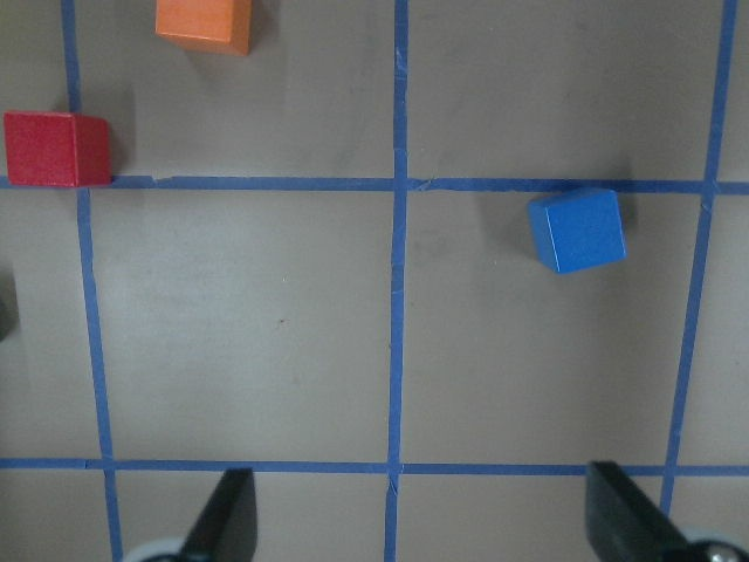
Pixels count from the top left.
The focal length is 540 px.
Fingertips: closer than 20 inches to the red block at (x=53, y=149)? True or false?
True.
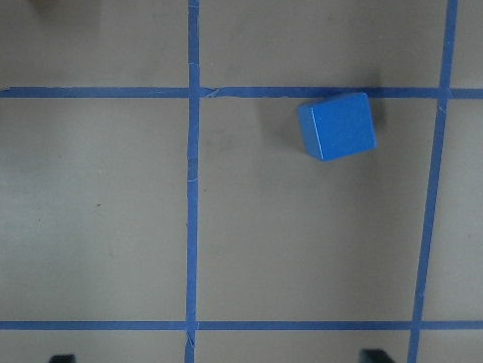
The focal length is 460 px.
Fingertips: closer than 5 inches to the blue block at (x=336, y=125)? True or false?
False.
